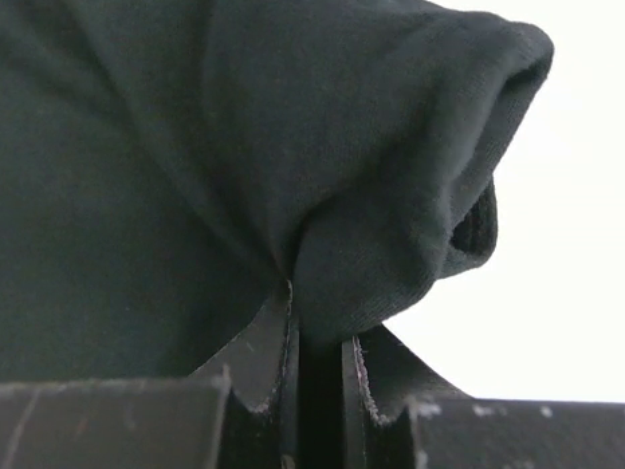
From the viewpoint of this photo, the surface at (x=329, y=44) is 118 millimeters away.
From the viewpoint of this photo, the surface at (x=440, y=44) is 106 millimeters away.
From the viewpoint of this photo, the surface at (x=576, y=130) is 316 millimeters away.
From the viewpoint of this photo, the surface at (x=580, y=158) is 316 millimeters away.
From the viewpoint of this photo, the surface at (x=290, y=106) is 122 millimeters away.
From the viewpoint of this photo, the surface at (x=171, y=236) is 162 millimeters away.
